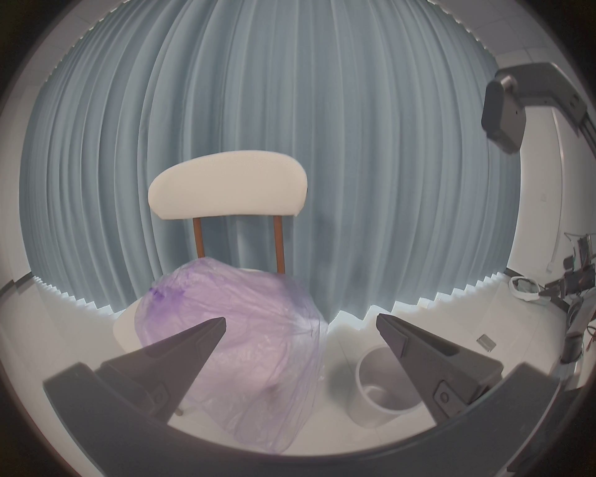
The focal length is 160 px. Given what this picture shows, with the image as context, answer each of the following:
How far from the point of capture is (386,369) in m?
0.401

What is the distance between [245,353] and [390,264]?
2.639ft

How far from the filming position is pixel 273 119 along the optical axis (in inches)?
21.06

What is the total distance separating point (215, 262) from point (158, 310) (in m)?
0.173

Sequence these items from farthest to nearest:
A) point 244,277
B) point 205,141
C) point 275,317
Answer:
1. point 205,141
2. point 244,277
3. point 275,317

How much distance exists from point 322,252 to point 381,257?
32.0cm

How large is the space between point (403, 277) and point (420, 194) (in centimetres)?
42.8

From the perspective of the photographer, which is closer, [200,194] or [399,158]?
[200,194]

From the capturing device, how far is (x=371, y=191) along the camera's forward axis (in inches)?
24.65

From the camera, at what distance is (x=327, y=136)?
54.2 centimetres

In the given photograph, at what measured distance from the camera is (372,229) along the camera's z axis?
65.2 centimetres

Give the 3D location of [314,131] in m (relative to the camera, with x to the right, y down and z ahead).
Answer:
(0.067, -0.421, 0.555)

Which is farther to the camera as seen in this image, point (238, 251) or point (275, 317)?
point (238, 251)

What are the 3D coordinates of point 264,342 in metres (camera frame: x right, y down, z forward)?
(-0.053, 0.165, 0.226)

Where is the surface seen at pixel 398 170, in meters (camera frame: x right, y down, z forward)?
(0.478, -0.323, 0.649)

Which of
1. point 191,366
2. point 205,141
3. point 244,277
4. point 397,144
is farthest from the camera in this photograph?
point 397,144

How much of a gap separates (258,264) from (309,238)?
23.9cm

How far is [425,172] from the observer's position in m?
0.621

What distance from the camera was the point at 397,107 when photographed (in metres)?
0.525

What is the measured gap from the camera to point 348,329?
2.570ft

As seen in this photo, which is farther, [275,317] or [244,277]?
[244,277]

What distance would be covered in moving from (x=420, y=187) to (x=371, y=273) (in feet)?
1.529

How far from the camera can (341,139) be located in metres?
0.517
